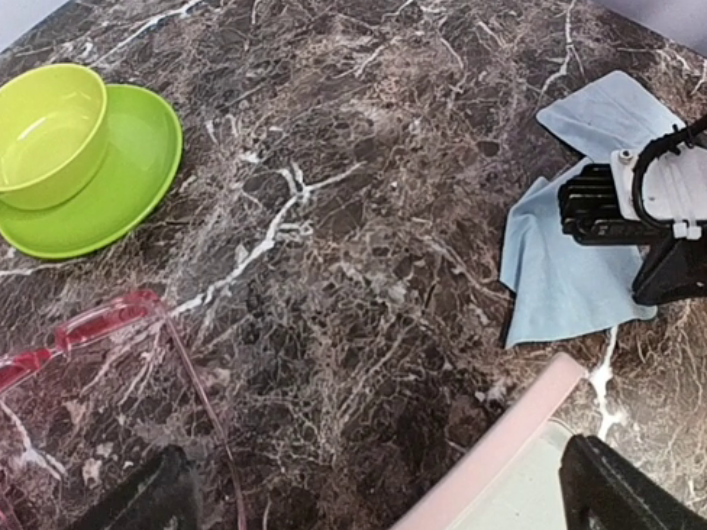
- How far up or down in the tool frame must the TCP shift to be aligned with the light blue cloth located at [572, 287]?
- 7.6 cm down
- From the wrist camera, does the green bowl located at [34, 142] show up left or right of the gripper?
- left
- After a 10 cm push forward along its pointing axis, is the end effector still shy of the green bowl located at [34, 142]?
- yep
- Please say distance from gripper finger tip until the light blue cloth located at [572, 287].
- 23.3 cm
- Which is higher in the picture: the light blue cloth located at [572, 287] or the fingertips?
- the light blue cloth located at [572, 287]
